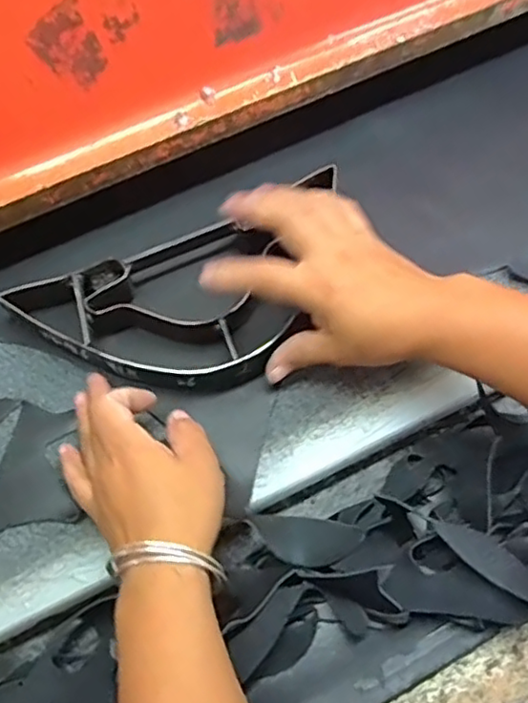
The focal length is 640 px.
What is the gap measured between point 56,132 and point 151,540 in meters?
0.285

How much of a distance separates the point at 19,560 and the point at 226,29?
0.382m

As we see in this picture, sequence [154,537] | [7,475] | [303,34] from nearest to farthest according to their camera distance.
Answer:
1. [154,537]
2. [7,475]
3. [303,34]

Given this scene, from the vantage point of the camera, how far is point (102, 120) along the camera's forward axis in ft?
1.500

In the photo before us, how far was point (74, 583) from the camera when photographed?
1.334 feet

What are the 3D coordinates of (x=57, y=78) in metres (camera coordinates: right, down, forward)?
(-0.131, -0.172, 0.417)

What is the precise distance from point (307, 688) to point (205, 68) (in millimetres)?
427

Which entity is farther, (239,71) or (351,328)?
(239,71)

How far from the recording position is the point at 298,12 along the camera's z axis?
1.541 feet

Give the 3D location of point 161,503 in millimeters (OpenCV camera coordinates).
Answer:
(-58, 86, 358)

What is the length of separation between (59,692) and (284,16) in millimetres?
475

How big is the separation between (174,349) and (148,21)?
0.212 meters

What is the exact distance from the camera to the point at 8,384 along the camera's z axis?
0.465 meters

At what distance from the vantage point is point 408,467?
1.503 feet

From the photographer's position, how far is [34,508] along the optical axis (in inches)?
16.85

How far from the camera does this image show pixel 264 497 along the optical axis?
426mm

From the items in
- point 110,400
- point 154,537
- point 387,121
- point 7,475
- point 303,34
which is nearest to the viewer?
point 154,537

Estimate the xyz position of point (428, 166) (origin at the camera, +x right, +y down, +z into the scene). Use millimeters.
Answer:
(138, -155, 545)

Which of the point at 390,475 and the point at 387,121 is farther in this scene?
the point at 387,121

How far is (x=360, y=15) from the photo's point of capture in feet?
1.660

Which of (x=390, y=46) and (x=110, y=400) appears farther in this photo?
(x=390, y=46)

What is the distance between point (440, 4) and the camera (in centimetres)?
51.9

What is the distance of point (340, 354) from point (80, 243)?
0.256 metres
